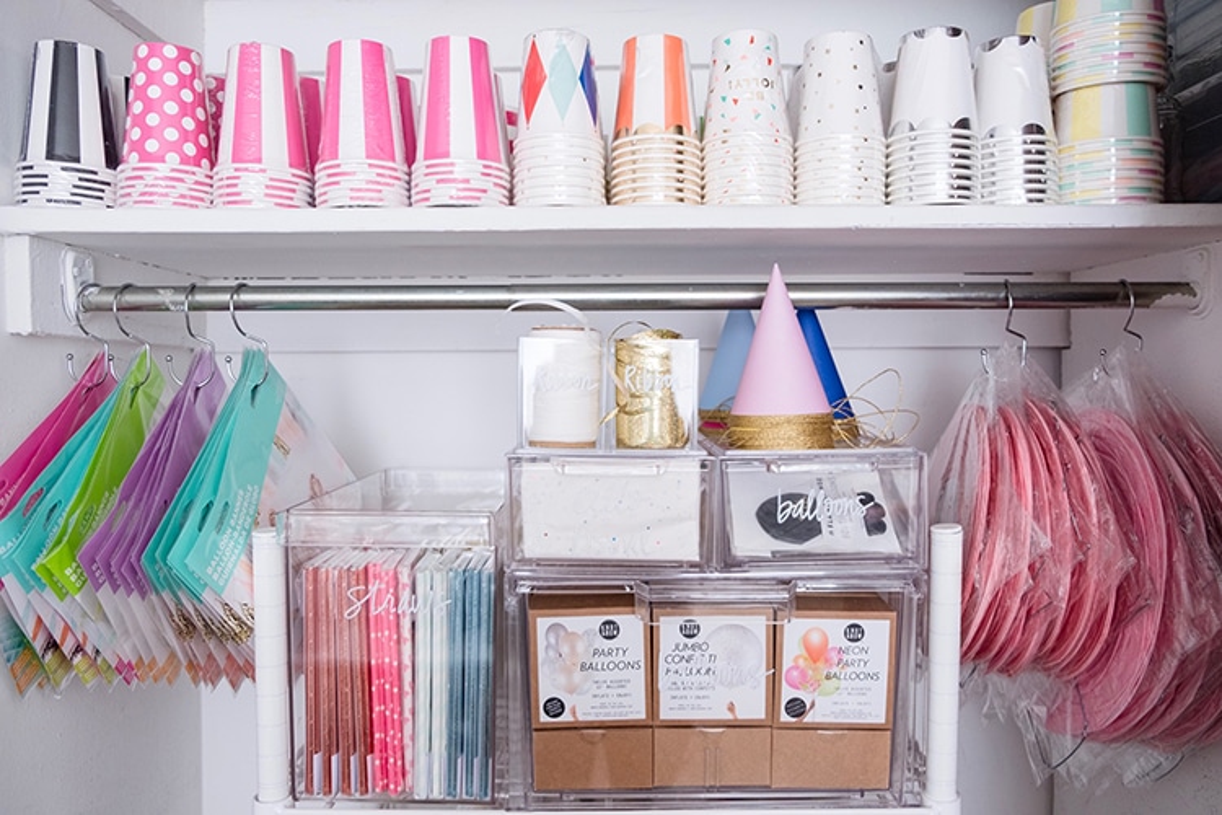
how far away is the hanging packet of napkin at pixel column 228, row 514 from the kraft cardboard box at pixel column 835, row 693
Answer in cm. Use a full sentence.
As the crow flies, the kraft cardboard box at pixel column 835, row 693 to the hanging packet of napkin at pixel column 228, row 514 is 48.7 cm.
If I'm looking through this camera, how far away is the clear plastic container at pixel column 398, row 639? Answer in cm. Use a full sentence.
The camera sees the clear plastic container at pixel column 398, row 639 at a depth of 81.5 cm.
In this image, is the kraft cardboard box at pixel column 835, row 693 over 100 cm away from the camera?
no
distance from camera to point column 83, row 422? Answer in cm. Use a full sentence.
From the lens, point column 83, row 422 is about 90.1 cm away.
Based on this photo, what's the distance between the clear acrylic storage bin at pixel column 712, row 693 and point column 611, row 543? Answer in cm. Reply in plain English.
Straight-line distance, the clear acrylic storage bin at pixel column 712, row 693 to point column 611, row 543: 14.1 cm.
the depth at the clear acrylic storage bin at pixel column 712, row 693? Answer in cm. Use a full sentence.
The clear acrylic storage bin at pixel column 712, row 693 lies at roughly 81.3 cm from the camera.
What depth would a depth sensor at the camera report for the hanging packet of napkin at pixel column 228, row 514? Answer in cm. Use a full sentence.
From the lens, the hanging packet of napkin at pixel column 228, row 514 is about 82.6 cm away.
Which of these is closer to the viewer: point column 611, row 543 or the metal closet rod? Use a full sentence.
Measured from the camera, the closer of point column 611, row 543 and the metal closet rod is point column 611, row 543.
